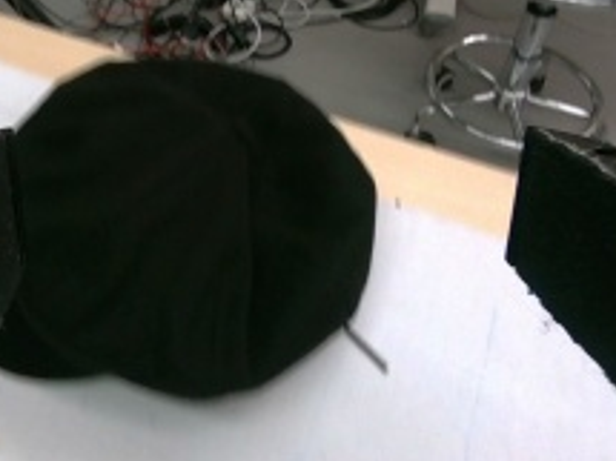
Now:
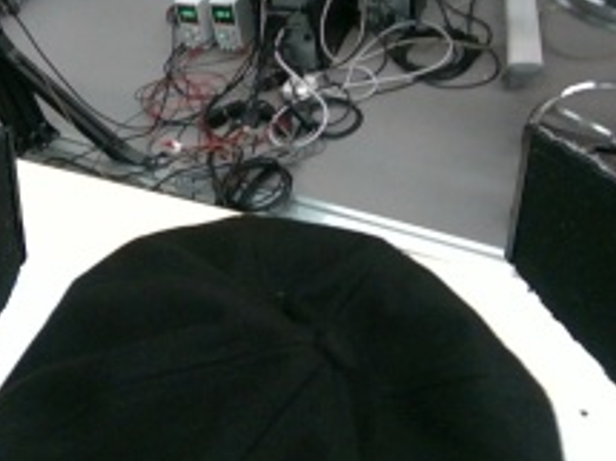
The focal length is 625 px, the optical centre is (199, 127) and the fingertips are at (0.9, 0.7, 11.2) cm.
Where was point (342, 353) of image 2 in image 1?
[247, 130]
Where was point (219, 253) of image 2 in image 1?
[166, 71]
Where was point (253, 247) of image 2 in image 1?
[191, 72]
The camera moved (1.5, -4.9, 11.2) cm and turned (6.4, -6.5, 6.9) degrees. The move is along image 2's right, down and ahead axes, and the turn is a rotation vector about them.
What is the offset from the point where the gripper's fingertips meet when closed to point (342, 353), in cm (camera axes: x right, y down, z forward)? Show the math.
In image 1: (247, 130)
Lens distortion: small
Corrected for the turn = (247, 130) rotated by (-6.4, 6.5, -6.9) degrees = (324, 190)
Shift in y = 190 − 353 = -163 px
Pixels from centre = 190 − 127 = 63 px
Depth = (focal length × move down − pixels from centre × move ahead) / shift = (625 × (-4.9) − 63 × 11.2) / (-163) = (-3062.5 − 705.6) / (-163) = -3768.1 / (-163) = 23.1 cm
Right of the camera = (x − centre x) × depth / focal length = (342 − 199) × 23.1 / 625 = 5.3 cm
Down from the camera = (y − centre y) × depth / focal length = (353 − 127) × 23.1 / 625 = 8.4 cm
From the fingertips = (right, down, depth) − fingertips = (5.3, 8.4, 23.1) − (0.9, 0.7, 11.2) = (4.4, 7.7, 11.9) cm
Between the fingers? no
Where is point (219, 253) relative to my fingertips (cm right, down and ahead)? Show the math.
In image 1: (166, 71)
Lens distortion: small
Corrected for the turn = (166, 71) rotated by (-6.4, 6.5, -6.9) degrees = (235, 141)
Shift in y = 141 − 253 = -112 px
Pixels from centre = 141 − 127 = 14 px
Depth = (focal length × move down − pixels from centre × move ahead) / shift = (625 × (-4.9) − 14 × 11.2) / (-112) = (-3062.5 − 156.8) / (-112) = -3219.3 / (-112) = 28.7 cm
Right of the camera = (x − centre x) × depth / focal length = (219 − 199) × 28.7 / 625 = 0.9 cm
Down from the camera = (y − centre y) × depth / focal length = (253 − 127) × 28.7 / 625 = 5.8 cm
From the fingertips = (right, down, depth) − fingertips = (0.9, 5.8, 28.7) − (0.9, 0.7, 11.2) = (0.0, 5.1, 17.5) cm
Between the fingers? no
